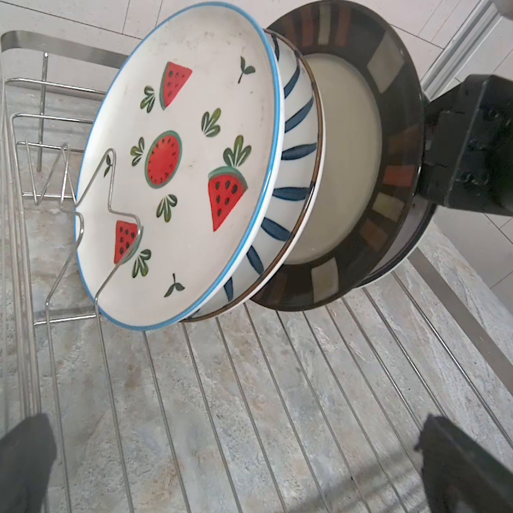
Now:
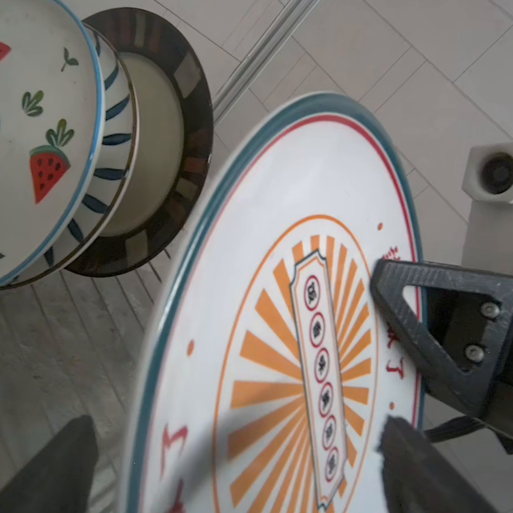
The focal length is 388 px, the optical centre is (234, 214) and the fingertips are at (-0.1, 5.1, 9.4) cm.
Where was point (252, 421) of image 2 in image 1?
out of view
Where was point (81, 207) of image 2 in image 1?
[260, 233]
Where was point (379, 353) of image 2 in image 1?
out of view
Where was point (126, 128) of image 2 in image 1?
[309, 138]
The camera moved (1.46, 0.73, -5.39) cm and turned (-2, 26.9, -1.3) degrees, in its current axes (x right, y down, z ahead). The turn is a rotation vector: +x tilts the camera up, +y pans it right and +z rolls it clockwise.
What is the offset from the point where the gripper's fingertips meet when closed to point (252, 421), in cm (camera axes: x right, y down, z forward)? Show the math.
Same point in image 1: out of view, so can't triangulate
Depth by eye ~ 10.8 cm
Right of the camera ~ 0.5 cm
Down from the camera ~ 5.4 cm
From the fingertips = (right, down, depth) - fingertips = (0.5, 5.4, 10.8) - (-0.1, 5.1, 9.4) = (0.6, 0.3, 1.4) cm
Would closing now pinch that exact spot? maybe
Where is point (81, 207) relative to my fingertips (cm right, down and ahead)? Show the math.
Same point in image 1: (260, 233)
Lens distortion: small, but non-square pixels can throw off triangulation
Depth by eye ~ 26.2 cm
Right of the camera = (x - centre x) * depth / focal length = (81 - 234) * 26.2 / 388 = -10.3 cm
Down from the camera = (y - centre y) * depth / focal length = (207 - 214) * 26.2 / 388 = -0.5 cm
From the fingertips = (right, down, depth) - fingertips = (-10.3, -0.5, 26.2) - (-0.1, 5.1, 9.4) = (-10.2, -5.6, 16.8) cm
Would closing now pinch that exact spot? no
